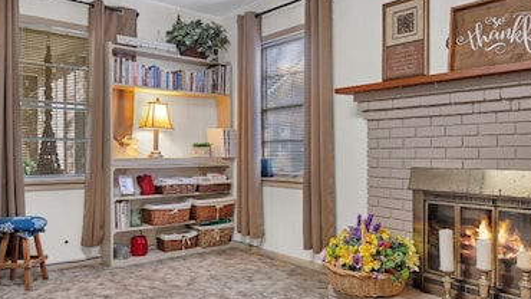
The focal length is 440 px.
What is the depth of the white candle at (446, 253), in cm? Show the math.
Edge pixels: (445, 228), (447, 273)
True size ≈ 26.9 cm
Size in pixels = √((447 - 445)² + (273 - 228)²) = 45 px
Depth = focal length × true size / size in pixels = 440 × 26.9 / 45 = 263.0 cm
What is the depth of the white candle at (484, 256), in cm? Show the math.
Edge pixels: (483, 237), (483, 271)
True size ≈ 18.9 cm
Size in pixels = 271 - 237 = 34 px
Depth = focal length × true size / size in pixels = 440 × 18.9 / 34 = 244.6 cm
